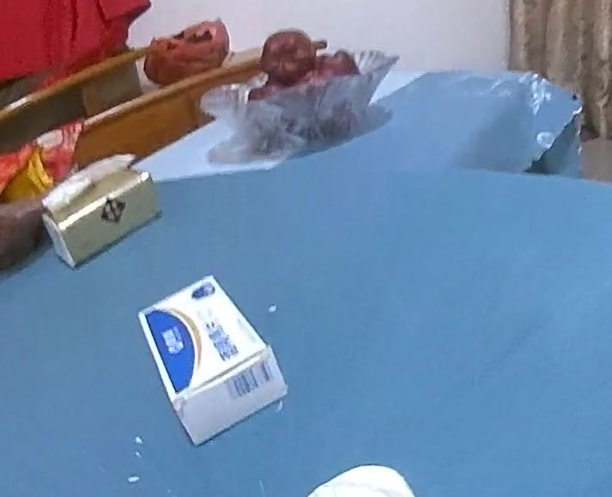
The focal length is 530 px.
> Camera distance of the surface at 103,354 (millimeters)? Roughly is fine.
Roughly 356 mm from the viewpoint.
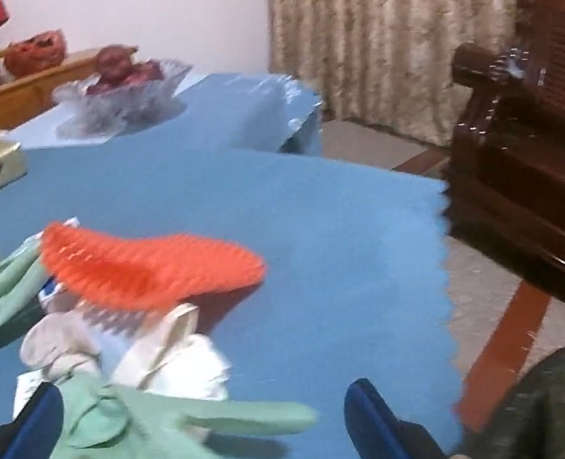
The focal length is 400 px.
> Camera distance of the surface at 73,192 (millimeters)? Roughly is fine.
Roughly 449 mm from the viewpoint.
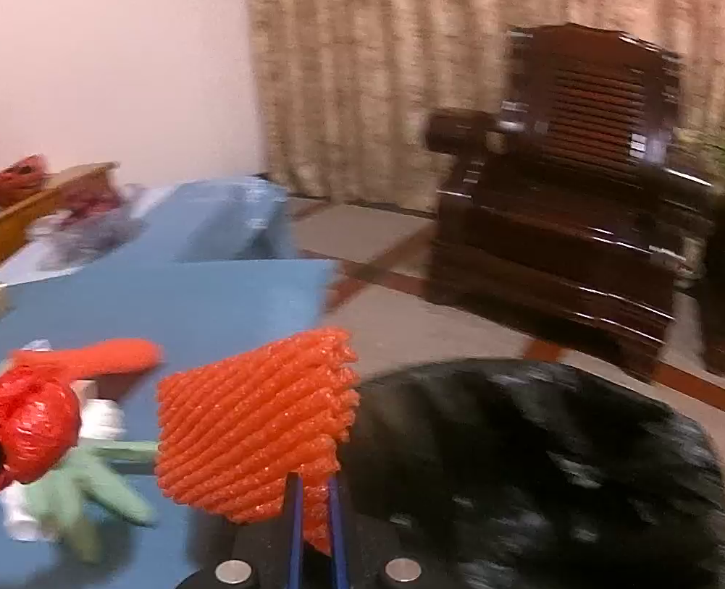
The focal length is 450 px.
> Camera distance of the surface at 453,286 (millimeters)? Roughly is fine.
Roughly 1416 mm from the viewpoint.
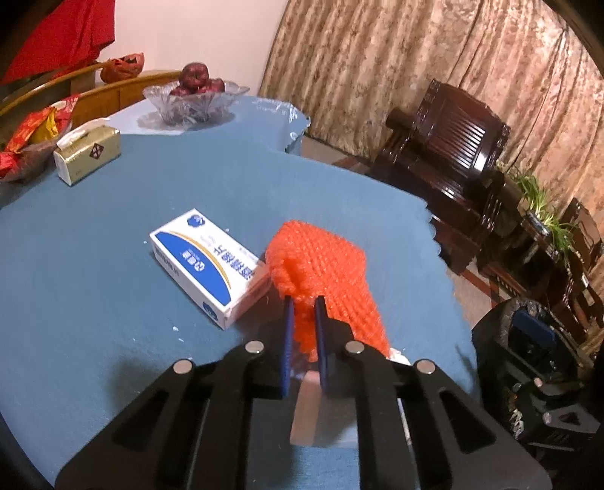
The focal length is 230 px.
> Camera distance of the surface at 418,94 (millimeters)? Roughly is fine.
Roughly 1380 mm from the viewpoint.
